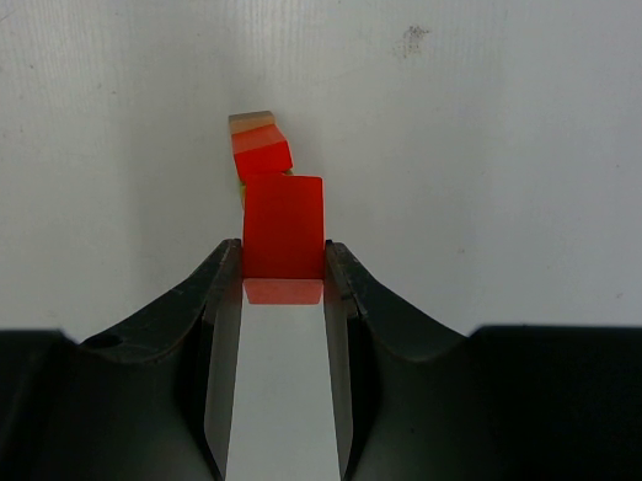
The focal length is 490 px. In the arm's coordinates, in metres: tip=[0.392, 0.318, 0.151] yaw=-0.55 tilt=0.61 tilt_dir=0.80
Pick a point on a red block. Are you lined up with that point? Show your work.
Red block: pixel (283, 224)
Where the gripper would land, going straight down: (282, 251)
Offset right in the image ~ 0.001 m
Offset up in the image ~ 0.009 m
Image right, in the arm's axes = (cos(yaw), sin(yaw)) = (cos(-0.55), sin(-0.55)) = (0.853, -0.523)
Image up, in the arm's axes = (-sin(yaw), cos(yaw)) = (0.523, 0.853)
Move = offset right * image right + offset up * image up = 0.001 * (0.853, -0.523) + 0.009 * (0.523, 0.853) = (0.006, 0.007) m
Target = tip + move = (0.392, 0.318) + (0.006, 0.007) = (0.398, 0.325) m
Distance to move = sqrt(0.006**2 + 0.007**2) = 0.009 m
Lined up (within 0.02 m)? 0.009 < 0.02, so yes
